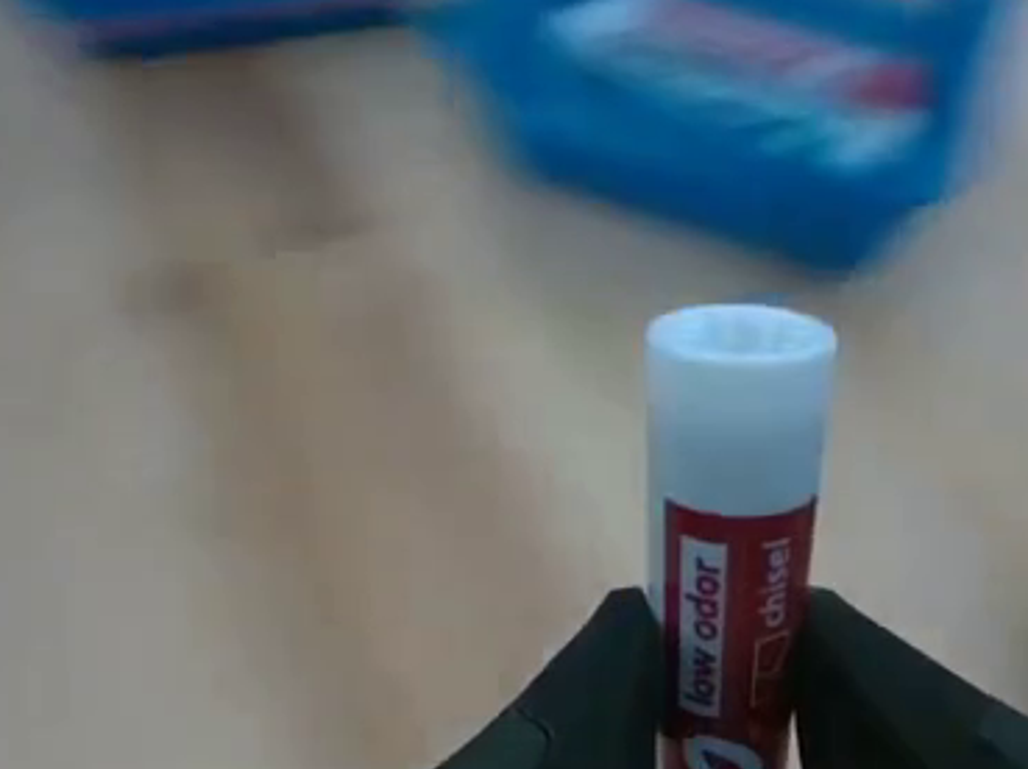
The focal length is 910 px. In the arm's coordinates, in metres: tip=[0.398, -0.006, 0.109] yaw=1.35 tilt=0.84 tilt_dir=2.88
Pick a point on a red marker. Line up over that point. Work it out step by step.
Red marker: at (722, 711)
Going straight down, the gripper lands at: (723, 617)
Offset right in the picture ≈ -0.001 m
Offset up in the picture ≈ -0.013 m
Picture right, in the arm's axes = (cos(yaw), sin(yaw)) = (cos(1.35), sin(1.35)) = (0.219, 0.976)
Picture up, in the arm's axes = (-sin(yaw), cos(yaw)) = (-0.976, 0.219)
Move = offset right × picture right + offset up × picture up = -0.001 × (0.219, 0.976) + (-0.013) × (-0.976, 0.219) = (0.012, -0.004) m
Target = tip + move = (0.398, -0.006) + (0.012, -0.004) = (0.410, -0.010) m
Distance to move = √(0.012² + (-0.004)²) = 0.013 m
Lined up to begin with (within 0.02 m)? 0.013 < 0.02, so yes
